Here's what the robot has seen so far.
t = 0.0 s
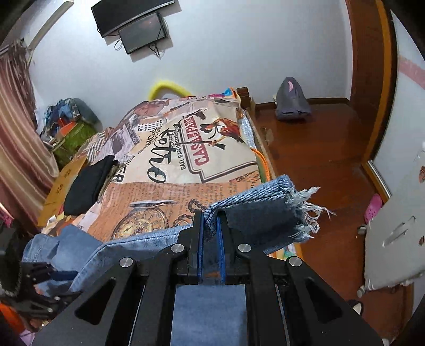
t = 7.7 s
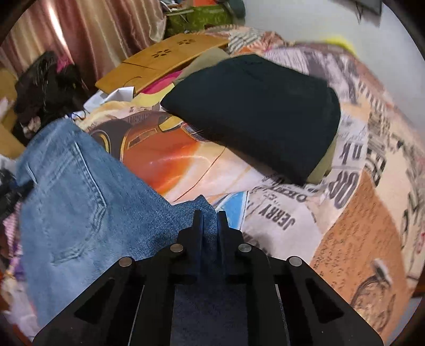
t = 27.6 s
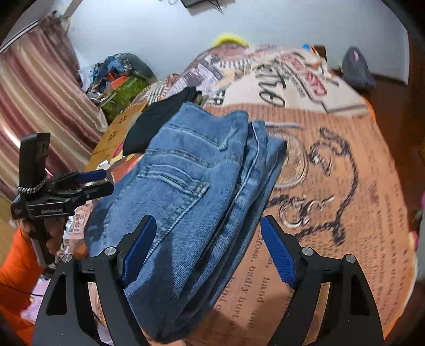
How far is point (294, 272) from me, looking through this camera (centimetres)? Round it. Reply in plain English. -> In camera coordinates, point (294, 272) has a depth of 6 cm.
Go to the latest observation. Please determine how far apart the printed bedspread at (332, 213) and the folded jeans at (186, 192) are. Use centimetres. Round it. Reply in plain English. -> In the real scene, the printed bedspread at (332, 213) and the folded jeans at (186, 192) are separated by 19 cm, point to point.
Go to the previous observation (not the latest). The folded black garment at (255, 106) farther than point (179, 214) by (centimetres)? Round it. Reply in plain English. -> The additional distance from the camera to the folded black garment at (255, 106), beyond point (179, 214), is 8 cm.
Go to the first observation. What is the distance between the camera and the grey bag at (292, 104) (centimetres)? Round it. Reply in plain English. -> The image puts the grey bag at (292, 104) at a depth of 120 cm.
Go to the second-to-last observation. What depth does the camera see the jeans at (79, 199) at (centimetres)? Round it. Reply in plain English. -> The jeans at (79, 199) sit 13 cm from the camera.
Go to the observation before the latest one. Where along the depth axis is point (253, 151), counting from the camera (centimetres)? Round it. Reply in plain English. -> From the look of it, point (253, 151) is 18 cm from the camera.
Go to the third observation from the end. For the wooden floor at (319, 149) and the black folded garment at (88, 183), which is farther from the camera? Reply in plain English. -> Of the wooden floor at (319, 149) and the black folded garment at (88, 183), the one farther from the camera is the wooden floor.
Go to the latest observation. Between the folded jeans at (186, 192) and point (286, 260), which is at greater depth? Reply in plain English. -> Between point (286, 260) and the folded jeans at (186, 192), the one that lies farther from the camera is the folded jeans at (186, 192).
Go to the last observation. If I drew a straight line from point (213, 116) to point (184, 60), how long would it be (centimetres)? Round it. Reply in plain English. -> Straight-line distance, point (213, 116) to point (184, 60): 157 cm.
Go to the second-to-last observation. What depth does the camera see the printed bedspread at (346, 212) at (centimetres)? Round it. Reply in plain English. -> The depth of the printed bedspread at (346, 212) is 12 cm.
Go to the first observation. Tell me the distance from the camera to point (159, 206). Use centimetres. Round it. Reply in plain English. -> The camera is separated from point (159, 206) by 37 cm.
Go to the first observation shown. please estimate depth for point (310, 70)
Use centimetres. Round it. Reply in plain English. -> The depth of point (310, 70) is 118 cm.
